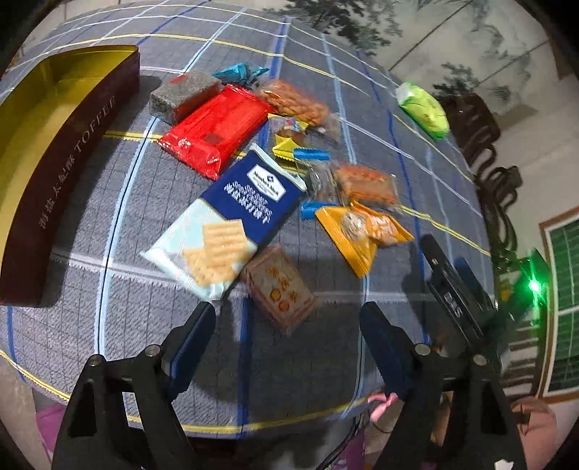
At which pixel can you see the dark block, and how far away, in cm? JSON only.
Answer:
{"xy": [184, 94], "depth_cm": 14.1}

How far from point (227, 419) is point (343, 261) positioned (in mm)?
162

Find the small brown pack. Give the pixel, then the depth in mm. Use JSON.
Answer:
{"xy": [278, 289], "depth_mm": 138}

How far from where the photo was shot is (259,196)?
0.155 m

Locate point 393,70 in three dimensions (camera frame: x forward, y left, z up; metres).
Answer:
(0.844, -0.589, 0.978)

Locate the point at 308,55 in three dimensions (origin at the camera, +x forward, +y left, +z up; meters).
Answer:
(0.285, -0.036, 0.336)

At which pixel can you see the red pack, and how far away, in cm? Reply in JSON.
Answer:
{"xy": [214, 126], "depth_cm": 15.9}

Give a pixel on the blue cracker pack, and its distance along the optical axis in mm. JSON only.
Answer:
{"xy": [231, 220], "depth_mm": 142}

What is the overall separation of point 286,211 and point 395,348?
0.120m

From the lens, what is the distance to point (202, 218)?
134 millimetres

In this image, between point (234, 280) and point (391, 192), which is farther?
point (391, 192)

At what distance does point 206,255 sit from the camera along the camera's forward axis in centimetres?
13.0

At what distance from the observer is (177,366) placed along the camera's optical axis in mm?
64

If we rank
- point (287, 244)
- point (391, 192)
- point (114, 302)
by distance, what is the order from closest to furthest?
point (114, 302) → point (287, 244) → point (391, 192)

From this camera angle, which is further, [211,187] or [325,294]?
[325,294]

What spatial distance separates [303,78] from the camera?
0.822 ft

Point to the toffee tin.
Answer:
(21,119)

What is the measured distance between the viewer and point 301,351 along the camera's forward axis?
0.156m

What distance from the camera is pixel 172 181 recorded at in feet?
0.484

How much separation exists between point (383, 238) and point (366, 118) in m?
0.216

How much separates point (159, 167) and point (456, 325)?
27.4 cm

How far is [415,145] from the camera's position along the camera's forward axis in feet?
1.095
